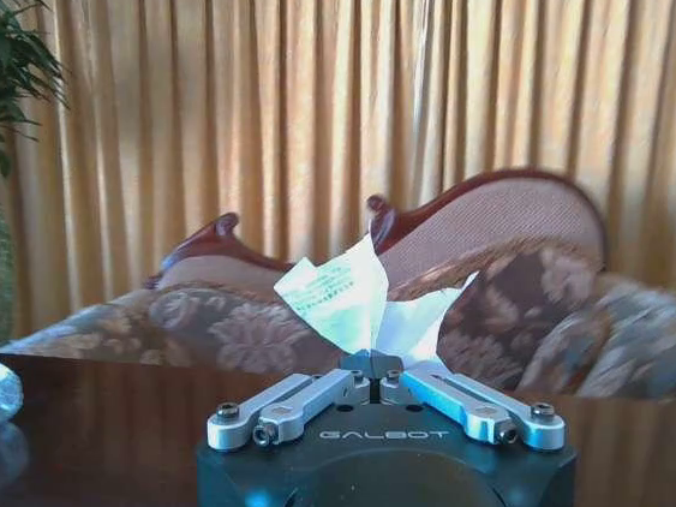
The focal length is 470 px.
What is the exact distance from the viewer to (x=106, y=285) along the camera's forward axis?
8.101 feet

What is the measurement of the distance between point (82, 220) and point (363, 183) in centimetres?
146.2

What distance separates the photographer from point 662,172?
2073 millimetres

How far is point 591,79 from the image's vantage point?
6.715 feet

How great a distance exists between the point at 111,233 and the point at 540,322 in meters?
2.07

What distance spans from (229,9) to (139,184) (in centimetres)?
95.4

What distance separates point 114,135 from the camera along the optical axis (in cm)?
234.8

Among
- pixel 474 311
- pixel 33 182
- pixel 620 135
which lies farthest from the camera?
pixel 33 182

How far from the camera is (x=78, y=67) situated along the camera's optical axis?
90.68 inches

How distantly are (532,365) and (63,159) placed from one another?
2361 mm

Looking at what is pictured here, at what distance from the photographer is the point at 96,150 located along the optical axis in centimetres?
236.8

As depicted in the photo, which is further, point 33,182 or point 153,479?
point 33,182

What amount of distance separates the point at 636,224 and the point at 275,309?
5.553ft

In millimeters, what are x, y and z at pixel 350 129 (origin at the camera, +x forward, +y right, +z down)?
(2186, 57, -578)

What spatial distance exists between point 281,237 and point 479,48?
1259mm

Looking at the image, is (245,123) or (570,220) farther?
(245,123)

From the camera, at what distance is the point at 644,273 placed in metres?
2.12

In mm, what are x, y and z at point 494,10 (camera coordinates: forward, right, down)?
(2053, 689, -1074)

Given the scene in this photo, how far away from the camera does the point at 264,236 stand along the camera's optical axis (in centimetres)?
232.4

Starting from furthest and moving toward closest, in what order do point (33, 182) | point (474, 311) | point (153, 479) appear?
point (33, 182), point (474, 311), point (153, 479)

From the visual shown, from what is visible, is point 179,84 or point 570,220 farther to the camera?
point 179,84

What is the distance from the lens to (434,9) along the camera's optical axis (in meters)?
2.06

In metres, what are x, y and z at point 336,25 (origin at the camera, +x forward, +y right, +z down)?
(2.125, -0.005, -1.032)
